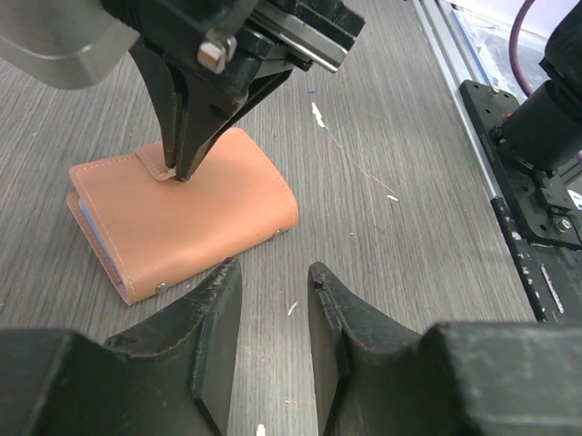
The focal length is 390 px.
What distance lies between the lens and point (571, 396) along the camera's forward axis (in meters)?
0.031

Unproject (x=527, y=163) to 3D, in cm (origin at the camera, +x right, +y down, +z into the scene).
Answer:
(20.6, -4.8, 34.6)

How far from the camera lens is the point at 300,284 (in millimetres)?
223

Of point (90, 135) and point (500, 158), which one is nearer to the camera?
point (90, 135)

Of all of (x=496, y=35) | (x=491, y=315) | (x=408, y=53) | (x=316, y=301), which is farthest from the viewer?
(x=496, y=35)

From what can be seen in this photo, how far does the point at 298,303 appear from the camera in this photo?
216 millimetres

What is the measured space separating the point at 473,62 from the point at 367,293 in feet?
1.232

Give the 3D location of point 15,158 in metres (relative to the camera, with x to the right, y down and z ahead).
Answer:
(-0.150, -0.032, 0.208)

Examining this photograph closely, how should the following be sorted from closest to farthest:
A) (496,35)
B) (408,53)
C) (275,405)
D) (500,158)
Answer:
(275,405), (500,158), (408,53), (496,35)

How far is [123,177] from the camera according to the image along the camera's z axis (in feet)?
0.650

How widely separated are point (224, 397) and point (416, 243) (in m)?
0.204

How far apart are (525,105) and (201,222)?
0.996ft

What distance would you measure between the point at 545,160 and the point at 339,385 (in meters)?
0.354

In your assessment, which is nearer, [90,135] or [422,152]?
[90,135]

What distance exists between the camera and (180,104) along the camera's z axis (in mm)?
152

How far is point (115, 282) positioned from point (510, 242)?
0.935 feet

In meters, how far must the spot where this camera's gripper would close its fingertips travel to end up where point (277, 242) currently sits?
0.086

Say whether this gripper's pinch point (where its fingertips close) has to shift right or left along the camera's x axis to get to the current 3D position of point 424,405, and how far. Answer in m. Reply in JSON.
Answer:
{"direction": "right", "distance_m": 0.020}

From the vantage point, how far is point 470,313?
25.3 centimetres

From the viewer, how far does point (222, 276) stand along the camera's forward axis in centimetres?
11.9

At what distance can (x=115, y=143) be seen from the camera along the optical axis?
235 mm

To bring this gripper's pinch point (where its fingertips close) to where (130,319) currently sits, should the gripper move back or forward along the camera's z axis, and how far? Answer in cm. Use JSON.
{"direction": "forward", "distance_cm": 3.2}

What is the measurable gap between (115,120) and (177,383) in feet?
0.752

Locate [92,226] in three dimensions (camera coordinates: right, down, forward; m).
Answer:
(-0.097, 0.004, 0.188)

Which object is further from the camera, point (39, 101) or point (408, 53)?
point (408, 53)

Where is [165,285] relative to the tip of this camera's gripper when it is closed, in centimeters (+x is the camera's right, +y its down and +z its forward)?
(-5.3, 1.3, 3.4)

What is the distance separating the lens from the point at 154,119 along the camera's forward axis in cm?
25.7
